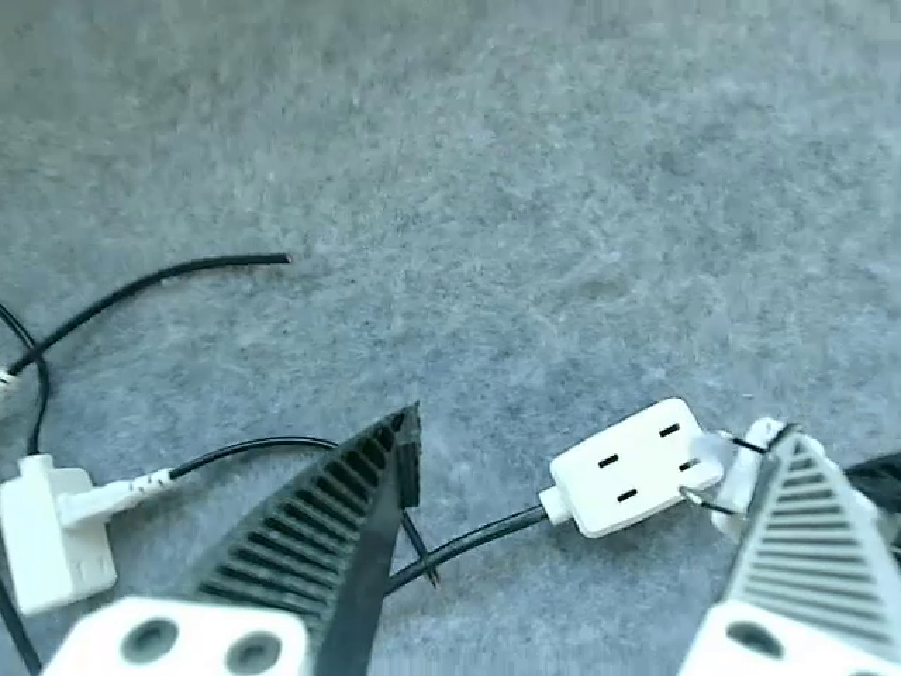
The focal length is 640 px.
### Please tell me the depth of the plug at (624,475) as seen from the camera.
0.208m

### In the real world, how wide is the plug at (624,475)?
0.029m

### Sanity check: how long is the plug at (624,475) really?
0.057m

